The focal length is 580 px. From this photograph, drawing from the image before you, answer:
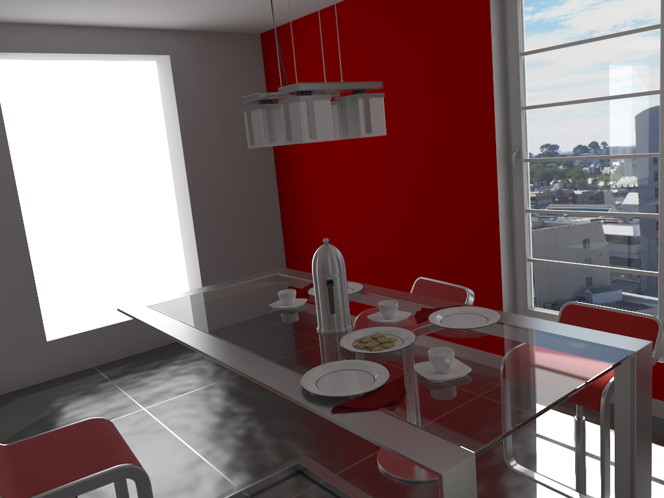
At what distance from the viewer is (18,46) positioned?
4.07m

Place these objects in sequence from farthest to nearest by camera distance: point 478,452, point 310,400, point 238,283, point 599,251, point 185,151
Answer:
point 185,151 → point 599,251 → point 238,283 → point 310,400 → point 478,452

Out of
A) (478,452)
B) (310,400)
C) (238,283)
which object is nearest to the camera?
(478,452)

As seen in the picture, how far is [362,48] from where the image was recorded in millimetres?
4245

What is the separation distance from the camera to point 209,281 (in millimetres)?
5138

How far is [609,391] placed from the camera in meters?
1.83

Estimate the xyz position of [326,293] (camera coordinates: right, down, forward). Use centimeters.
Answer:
(-2, 13, 173)

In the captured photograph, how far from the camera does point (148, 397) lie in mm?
3889

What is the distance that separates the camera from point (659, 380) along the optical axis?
299 cm

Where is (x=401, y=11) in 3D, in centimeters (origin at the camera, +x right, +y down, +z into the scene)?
(47, -160, 388)

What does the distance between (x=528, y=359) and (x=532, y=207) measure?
2291mm

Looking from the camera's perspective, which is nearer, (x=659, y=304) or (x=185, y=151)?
(x=659, y=304)

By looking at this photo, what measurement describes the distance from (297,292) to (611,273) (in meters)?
1.93

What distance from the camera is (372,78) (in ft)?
13.8

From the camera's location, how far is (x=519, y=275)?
366 cm

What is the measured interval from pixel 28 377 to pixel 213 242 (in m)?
1.79

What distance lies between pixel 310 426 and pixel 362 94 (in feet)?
7.19

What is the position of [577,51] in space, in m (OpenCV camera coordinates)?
(1.33, -1.07, 3.12)

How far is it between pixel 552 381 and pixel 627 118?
2.22 meters

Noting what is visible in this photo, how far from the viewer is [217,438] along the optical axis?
323 cm

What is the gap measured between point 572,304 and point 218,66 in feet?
12.5

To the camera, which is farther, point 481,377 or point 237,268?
point 237,268

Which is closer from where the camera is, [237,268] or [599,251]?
[599,251]
